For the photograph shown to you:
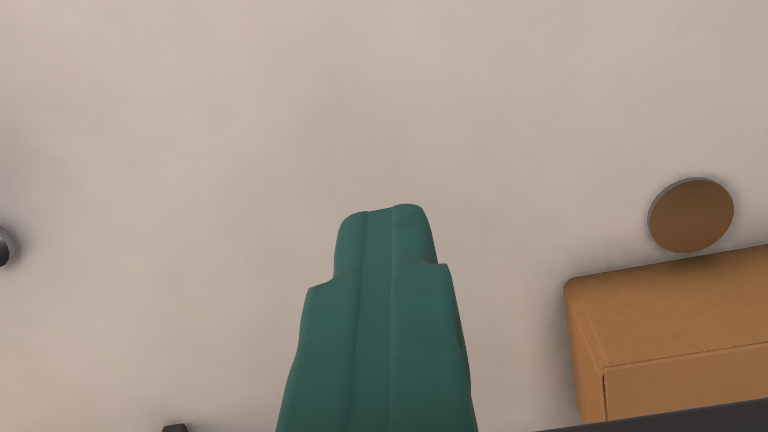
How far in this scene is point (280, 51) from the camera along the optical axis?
1.583 ft

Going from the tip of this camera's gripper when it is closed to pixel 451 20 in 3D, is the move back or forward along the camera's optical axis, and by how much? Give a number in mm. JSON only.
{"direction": "forward", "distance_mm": 317}

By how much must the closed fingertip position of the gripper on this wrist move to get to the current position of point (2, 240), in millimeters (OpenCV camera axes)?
(-326, 14, 392)

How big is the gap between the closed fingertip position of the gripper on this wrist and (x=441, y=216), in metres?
0.392

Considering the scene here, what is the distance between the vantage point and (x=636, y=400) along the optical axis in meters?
0.468

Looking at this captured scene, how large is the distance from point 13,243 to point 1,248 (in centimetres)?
1.1

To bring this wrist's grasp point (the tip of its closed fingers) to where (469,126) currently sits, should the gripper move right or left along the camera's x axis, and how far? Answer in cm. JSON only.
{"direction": "right", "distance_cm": 6.6}

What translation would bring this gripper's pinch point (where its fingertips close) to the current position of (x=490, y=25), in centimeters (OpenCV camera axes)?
(7.7, -14.7, 31.8)

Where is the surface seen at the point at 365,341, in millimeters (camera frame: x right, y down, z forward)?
(-3, 20, 104)

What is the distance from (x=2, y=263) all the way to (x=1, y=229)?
0.030 metres

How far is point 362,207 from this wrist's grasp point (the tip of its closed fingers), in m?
0.387

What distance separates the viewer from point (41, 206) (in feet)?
1.789

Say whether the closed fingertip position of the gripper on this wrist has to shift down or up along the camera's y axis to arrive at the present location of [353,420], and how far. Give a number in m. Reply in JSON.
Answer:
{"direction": "down", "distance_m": 0.022}

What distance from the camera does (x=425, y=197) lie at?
1.751ft

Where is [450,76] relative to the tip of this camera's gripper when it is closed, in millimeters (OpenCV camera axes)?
(49, -113, 335)

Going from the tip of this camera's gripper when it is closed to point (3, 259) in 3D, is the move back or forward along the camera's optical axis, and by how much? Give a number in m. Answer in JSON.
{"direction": "forward", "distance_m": 0.399}

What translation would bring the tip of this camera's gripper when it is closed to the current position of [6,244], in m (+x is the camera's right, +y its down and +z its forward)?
(-0.323, 0.018, 0.394)

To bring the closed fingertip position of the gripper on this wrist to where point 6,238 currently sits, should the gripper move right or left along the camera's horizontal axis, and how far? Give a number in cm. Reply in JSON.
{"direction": "left", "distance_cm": 32.4}

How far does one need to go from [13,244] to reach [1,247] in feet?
0.037

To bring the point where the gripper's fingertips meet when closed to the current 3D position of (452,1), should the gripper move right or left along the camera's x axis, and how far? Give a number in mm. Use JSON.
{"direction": "right", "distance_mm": 48}
